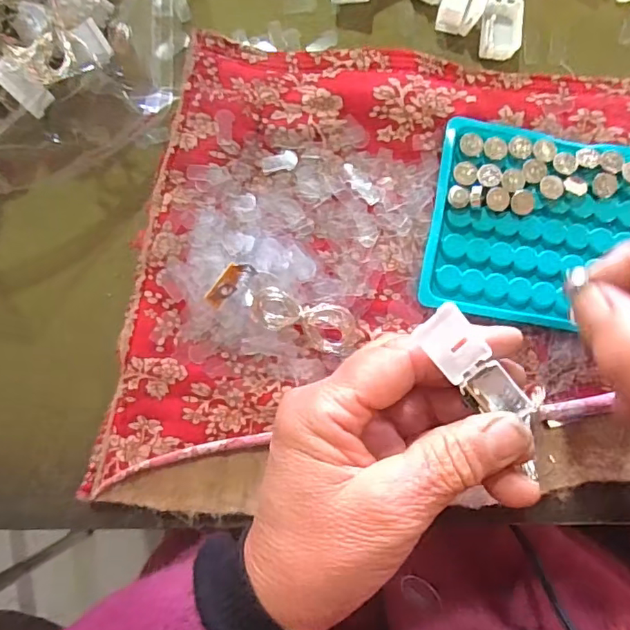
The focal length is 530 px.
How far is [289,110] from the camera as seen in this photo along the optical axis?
0.271m

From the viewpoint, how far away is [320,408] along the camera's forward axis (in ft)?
0.636

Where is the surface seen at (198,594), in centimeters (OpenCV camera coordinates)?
(-4.4, 10.6, 19.4)

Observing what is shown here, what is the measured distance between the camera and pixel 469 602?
0.315m

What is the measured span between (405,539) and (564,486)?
0.117 metres

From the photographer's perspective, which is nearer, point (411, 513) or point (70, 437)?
point (411, 513)

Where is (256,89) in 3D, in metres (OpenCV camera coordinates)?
(-0.029, -0.113, 0.273)

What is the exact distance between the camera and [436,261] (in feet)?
0.855

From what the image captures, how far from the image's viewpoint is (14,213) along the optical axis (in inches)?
10.87

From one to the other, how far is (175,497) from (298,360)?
0.088 m

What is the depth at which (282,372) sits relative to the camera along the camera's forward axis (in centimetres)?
25.8

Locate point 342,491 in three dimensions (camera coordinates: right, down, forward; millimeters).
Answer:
(10, 62, 182)

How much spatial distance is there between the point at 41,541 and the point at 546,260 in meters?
1.016

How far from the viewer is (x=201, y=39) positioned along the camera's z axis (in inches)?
10.90

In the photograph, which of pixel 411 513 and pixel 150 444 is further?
pixel 150 444

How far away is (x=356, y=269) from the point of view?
0.263 m

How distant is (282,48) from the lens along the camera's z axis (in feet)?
0.933

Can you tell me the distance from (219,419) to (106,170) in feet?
0.463

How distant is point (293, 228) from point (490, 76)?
12.8cm

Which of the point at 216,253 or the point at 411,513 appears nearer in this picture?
the point at 411,513

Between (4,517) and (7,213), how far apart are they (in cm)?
15.5
